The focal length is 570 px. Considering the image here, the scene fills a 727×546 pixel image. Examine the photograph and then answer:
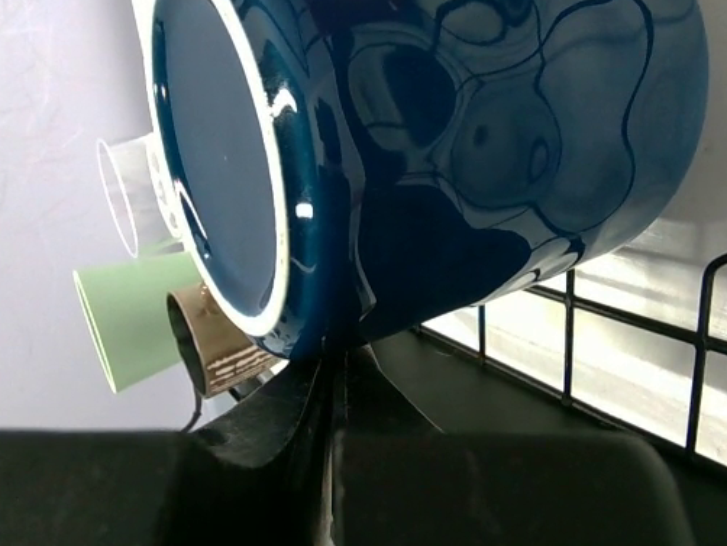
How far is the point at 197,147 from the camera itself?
0.11m

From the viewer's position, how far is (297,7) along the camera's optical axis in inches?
2.81

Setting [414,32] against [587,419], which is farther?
[587,419]

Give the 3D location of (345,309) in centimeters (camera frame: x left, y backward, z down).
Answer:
(0.3, -9.0, 0.6)

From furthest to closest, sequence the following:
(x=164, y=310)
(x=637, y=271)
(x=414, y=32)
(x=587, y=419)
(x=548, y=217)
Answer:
(x=164, y=310) > (x=587, y=419) > (x=637, y=271) > (x=548, y=217) > (x=414, y=32)

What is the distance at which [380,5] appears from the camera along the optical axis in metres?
0.08

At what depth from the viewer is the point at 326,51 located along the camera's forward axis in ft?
0.24

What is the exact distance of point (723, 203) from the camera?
0.13 m

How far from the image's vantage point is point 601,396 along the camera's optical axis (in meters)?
0.19

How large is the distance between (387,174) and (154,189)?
1.065 feet

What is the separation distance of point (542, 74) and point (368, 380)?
0.06m

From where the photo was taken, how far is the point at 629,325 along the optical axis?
16.8 cm

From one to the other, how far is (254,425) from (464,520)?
2.11 inches

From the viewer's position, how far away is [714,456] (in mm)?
158

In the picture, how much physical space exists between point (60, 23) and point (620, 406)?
59.9cm

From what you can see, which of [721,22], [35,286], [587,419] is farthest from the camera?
[35,286]

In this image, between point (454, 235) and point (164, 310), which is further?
point (164, 310)

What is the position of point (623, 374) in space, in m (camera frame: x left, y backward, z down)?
(-0.080, -0.176, 0.031)

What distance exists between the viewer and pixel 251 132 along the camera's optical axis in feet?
0.27

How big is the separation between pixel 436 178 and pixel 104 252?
64.0cm

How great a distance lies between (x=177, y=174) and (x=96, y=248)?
0.57m

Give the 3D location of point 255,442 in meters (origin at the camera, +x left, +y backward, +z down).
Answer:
(0.014, -0.071, 0.021)

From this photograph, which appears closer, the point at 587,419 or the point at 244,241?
the point at 244,241
